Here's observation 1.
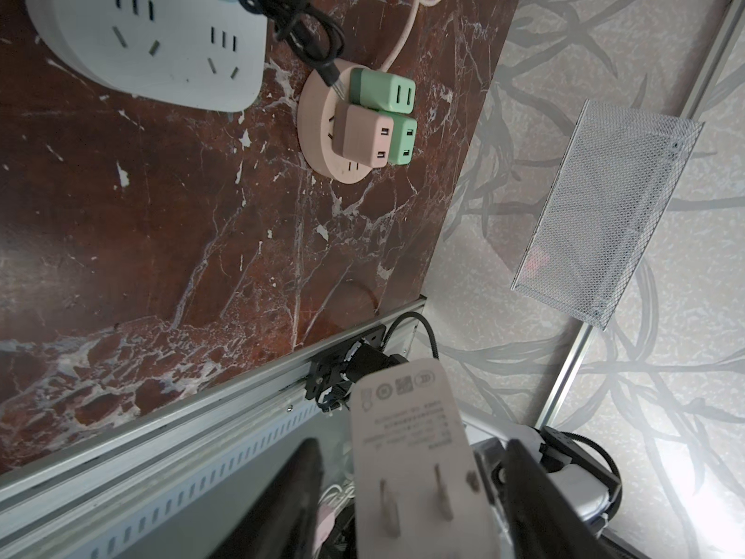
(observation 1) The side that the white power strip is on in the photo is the left.
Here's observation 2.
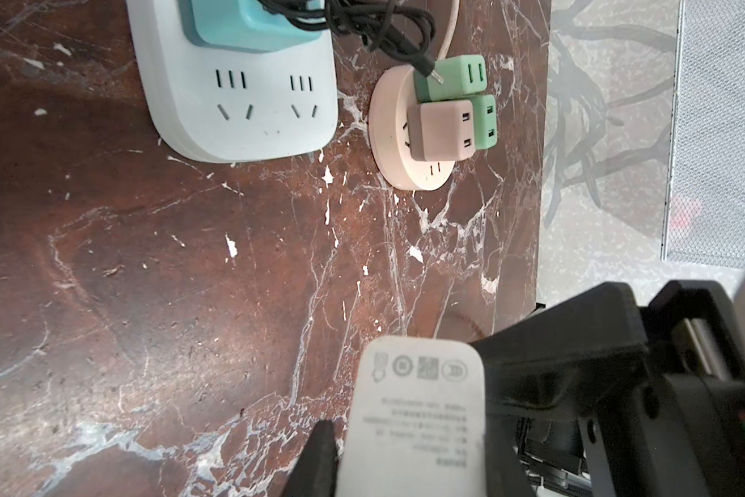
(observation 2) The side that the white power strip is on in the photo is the left.
